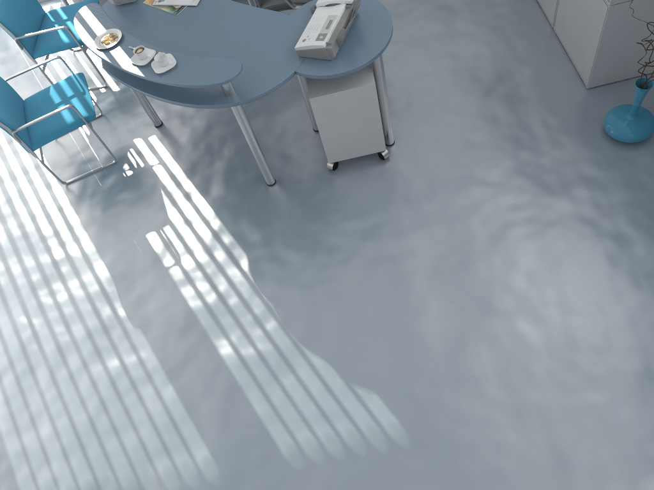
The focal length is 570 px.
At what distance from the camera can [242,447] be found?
269cm

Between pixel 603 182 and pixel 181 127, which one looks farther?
pixel 181 127

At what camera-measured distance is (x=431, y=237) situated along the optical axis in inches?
121

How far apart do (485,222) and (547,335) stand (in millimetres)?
687

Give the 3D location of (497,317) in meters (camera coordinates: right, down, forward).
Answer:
(0.84, 0.36, 2.77)

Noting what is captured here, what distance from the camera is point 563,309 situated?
273 centimetres

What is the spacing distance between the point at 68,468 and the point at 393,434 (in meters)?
1.62

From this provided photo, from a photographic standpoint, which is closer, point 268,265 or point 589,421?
point 589,421

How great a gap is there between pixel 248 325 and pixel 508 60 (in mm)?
2331

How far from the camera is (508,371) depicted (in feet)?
8.65

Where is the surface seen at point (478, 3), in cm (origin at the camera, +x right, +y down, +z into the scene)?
(105, -168, 395)

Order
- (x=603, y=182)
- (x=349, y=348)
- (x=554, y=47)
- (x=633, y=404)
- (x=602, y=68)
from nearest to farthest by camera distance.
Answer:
(x=633, y=404) → (x=349, y=348) → (x=603, y=182) → (x=602, y=68) → (x=554, y=47)

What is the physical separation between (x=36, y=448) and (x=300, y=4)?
3.00 meters

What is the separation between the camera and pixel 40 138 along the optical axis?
138 inches

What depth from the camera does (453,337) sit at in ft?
9.08

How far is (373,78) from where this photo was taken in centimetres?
292

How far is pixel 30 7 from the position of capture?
4.09 metres

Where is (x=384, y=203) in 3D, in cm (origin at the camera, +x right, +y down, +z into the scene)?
(33, -24, 325)

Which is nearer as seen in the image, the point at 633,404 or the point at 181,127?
the point at 633,404

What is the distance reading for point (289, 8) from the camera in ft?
12.1

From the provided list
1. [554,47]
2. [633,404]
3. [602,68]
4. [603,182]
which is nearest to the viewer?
[633,404]

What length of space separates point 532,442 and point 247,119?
209cm

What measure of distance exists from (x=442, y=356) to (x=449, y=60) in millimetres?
2023
